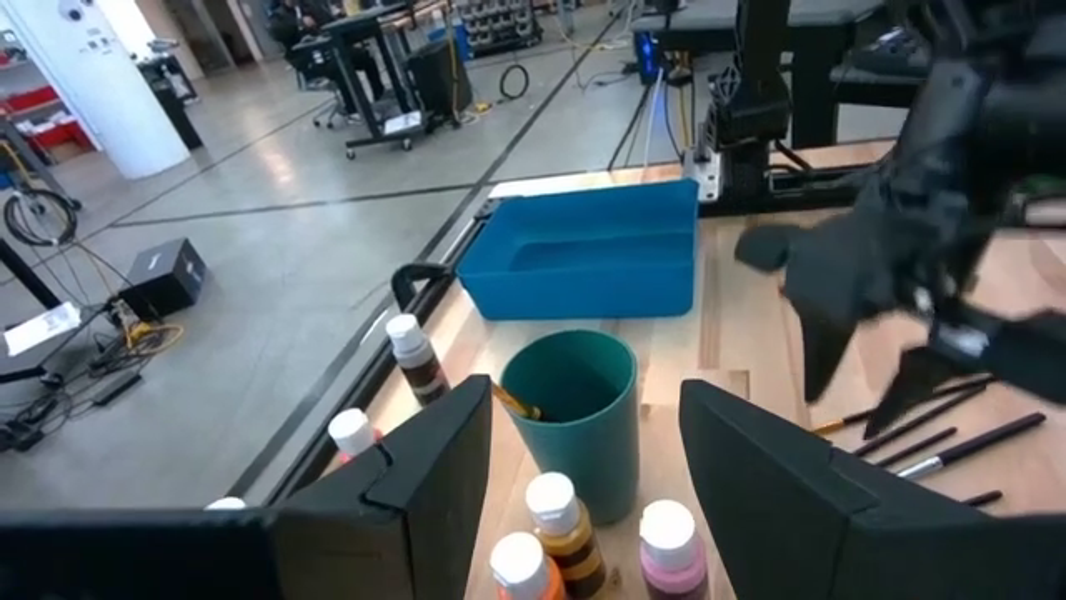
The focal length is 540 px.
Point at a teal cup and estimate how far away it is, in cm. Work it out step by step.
Pixel: (572, 372)
Edge pixels: (518, 428), (636, 426)
Span in pixels = sqrt((636 - 518)^2 + (428 - 426)^2) = 118 px
Actual span ≈ 7.5 cm
Depth = focal length * actual span / span in pixels = 540 * 7.5 / 118 = 34.3 cm
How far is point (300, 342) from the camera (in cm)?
233.7
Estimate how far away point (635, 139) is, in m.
3.299
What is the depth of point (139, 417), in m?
2.176
